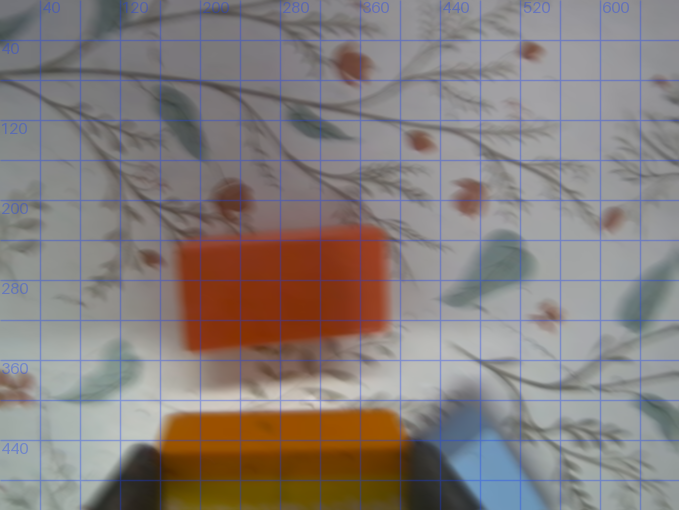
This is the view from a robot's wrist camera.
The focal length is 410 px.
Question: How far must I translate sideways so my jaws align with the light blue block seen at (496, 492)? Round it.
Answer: Right: 7 centimetres.

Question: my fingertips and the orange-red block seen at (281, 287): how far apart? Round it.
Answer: About 4 centimetres.

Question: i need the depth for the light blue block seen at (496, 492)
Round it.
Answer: About 13 centimetres.

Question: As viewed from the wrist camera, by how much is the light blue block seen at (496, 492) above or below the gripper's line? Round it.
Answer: Down: 4 centimetres.

